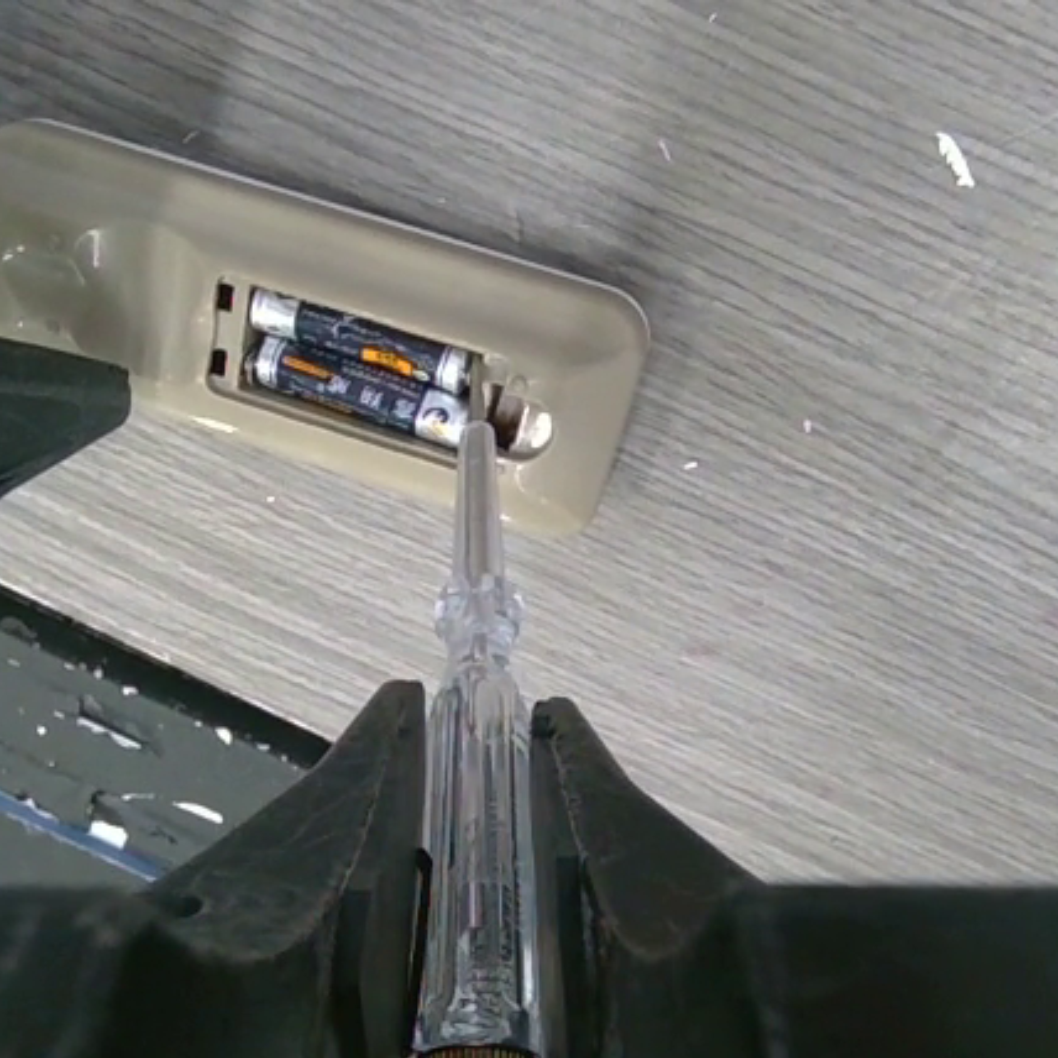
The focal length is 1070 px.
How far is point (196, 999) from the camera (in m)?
0.044
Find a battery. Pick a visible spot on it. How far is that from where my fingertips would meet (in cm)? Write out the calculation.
Where the fingertips would meet: at (475, 718), depth ≈ 14.9 cm
Battery: at (320, 327), depth ≈ 19.6 cm
Ahead = object depth - fingertip depth = 19.6 - 14.9 = 4.7 cm
Right of the fingertips ≈ -2.9 cm
Down from the fingertips ≈ -6.6 cm
Distance = √(ahead² + right² + down²) = √(4.7² + (-2.9)² + (-6.6)²) = 8.6 cm
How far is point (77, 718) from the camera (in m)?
0.287
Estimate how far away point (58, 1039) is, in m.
0.032
